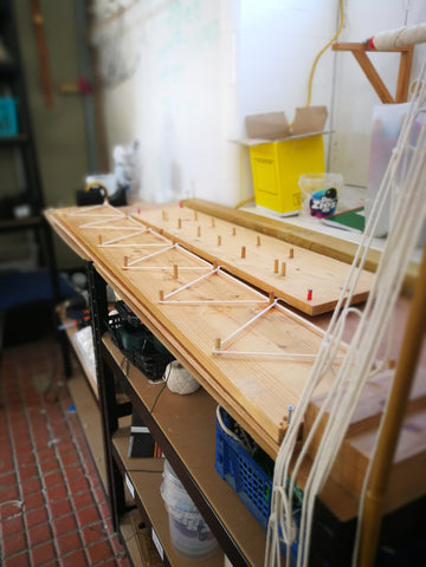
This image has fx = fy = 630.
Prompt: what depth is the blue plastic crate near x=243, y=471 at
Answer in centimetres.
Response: About 147.9 centimetres.

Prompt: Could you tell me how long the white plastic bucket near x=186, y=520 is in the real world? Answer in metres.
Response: About 0.295 metres.

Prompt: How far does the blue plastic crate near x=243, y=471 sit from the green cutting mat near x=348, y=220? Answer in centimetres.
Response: About 92.2 centimetres.

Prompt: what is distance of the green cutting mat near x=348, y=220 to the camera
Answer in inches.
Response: About 79.7 inches.

